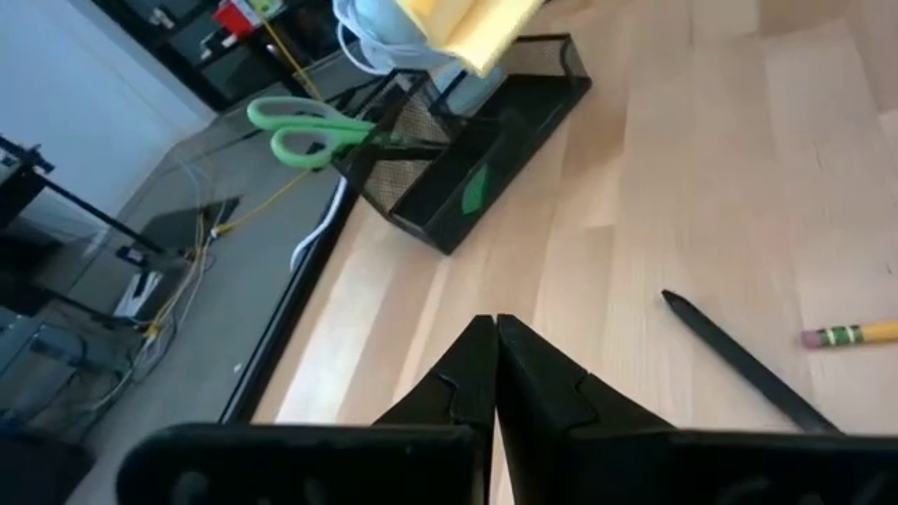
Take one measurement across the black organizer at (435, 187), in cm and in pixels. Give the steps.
Real size: about 12.5 cm
Edge pixels: (410, 70), (524, 165)
Size in pixels = sqrt((524 - 410)^2 + (165 - 70)^2) = 148 px
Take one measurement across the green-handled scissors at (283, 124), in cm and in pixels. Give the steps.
Real size: about 7.6 cm
Edge pixels: (247, 110), (344, 149)
Size in pixels = sqrt((344 - 247)^2 + (149 - 110)^2) = 105 px
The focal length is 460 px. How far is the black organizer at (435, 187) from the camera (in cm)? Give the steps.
Depth = focal length * real size / size in pixels = 460 * 12.5 / 148 = 38.9 cm
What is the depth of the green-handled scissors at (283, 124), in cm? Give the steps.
Depth = focal length * real size / size in pixels = 460 * 7.6 / 105 = 33.3 cm
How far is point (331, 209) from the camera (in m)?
0.47
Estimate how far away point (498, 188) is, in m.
0.38
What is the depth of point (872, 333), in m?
0.19
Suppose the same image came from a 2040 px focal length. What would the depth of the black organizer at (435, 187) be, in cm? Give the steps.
Depth = focal length * real size / size in pixels = 2040 * 12.5 / 148 = 172.3 cm
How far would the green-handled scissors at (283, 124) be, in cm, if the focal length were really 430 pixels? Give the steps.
Depth = focal length * real size / size in pixels = 430 * 7.6 / 105 = 31.1 cm
